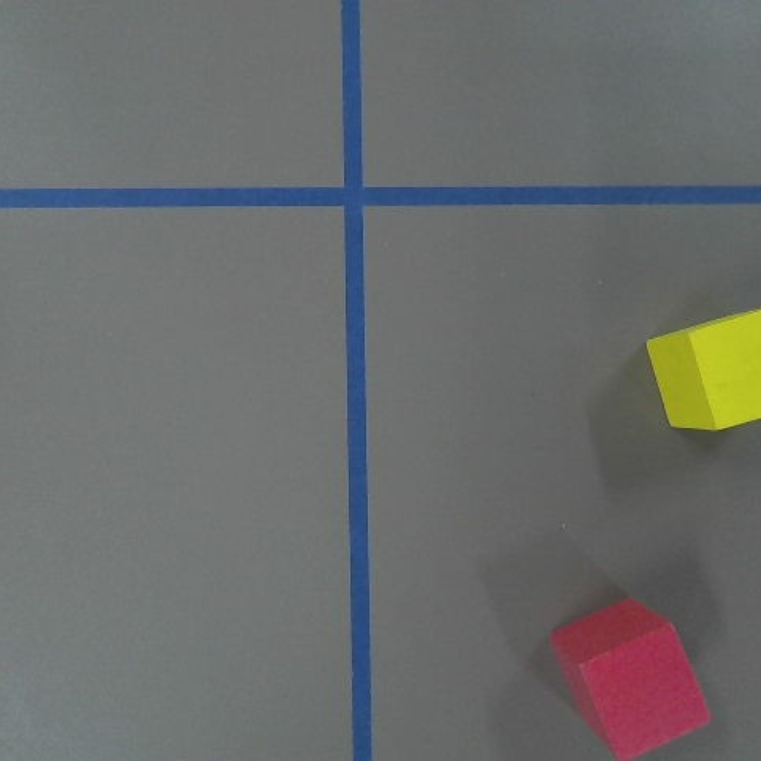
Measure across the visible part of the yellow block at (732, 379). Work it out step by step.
True span ≈ 4.9 cm
Edges: (716, 321), (744, 422)
Span in the image = √((744 - 716)² + (422 - 321)²) = 105 px
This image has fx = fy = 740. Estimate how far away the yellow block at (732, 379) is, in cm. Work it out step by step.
Depth = focal length · true span / span in the image = 740 · 4.9 / 105 = 34.5 cm
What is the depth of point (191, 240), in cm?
39.1
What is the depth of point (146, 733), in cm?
38.5
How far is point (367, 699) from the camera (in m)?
0.390
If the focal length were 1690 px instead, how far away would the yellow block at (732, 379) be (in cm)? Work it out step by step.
Depth = focal length · true span / span in the image = 1690 · 4.9 / 105 = 78.9 cm
